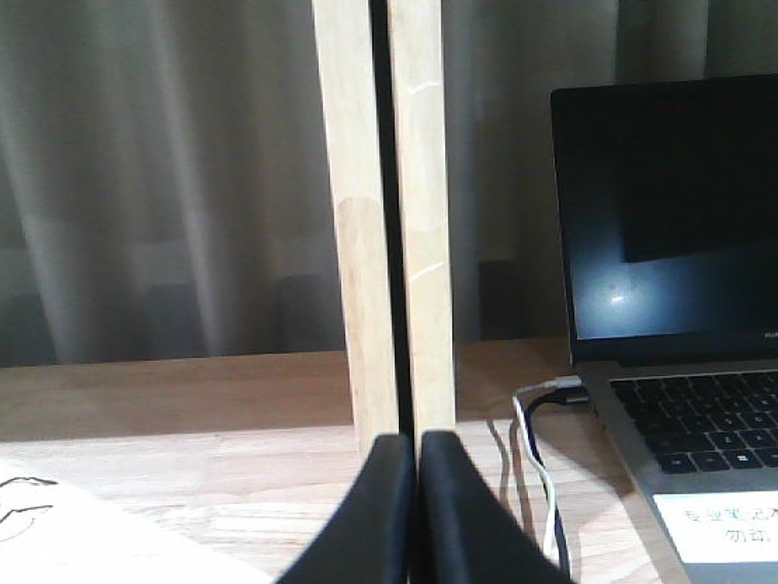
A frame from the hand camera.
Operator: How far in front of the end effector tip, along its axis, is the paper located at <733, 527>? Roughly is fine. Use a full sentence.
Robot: Ignoring sideways offset, the paper located at <733, 527> is ahead of the fingertips along the approach axis by 18 centimetres.
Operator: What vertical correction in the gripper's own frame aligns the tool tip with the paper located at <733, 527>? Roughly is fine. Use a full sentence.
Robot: For the arm to point straight at the paper located at <733, 527>, its up/down shift in the gripper frame is 16 centimetres down.
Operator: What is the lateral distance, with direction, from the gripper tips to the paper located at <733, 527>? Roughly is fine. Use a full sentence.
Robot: The TCP must translate sideways to align with the paper located at <733, 527>, by 17 centimetres right.
